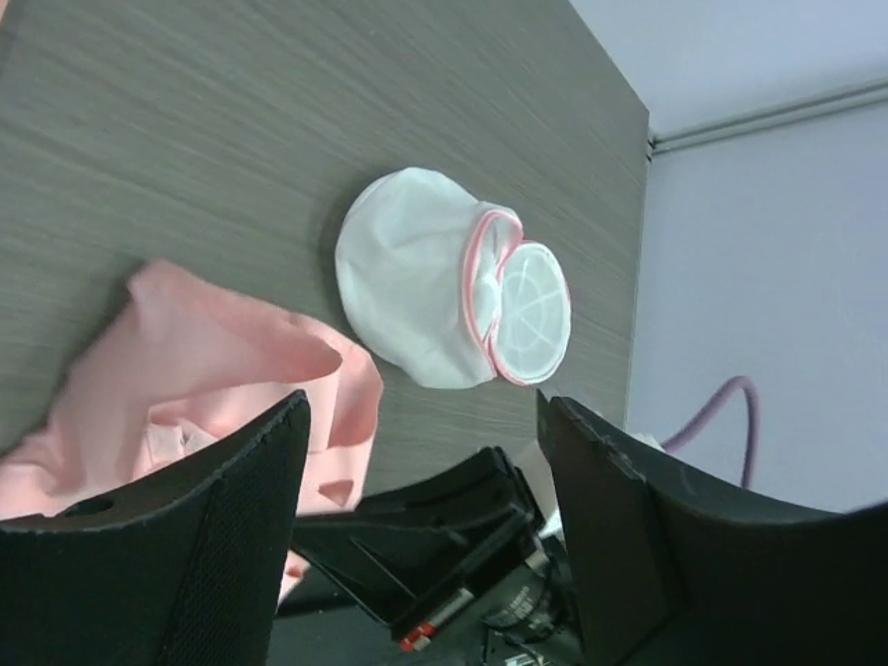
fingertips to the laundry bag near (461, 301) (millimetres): 237
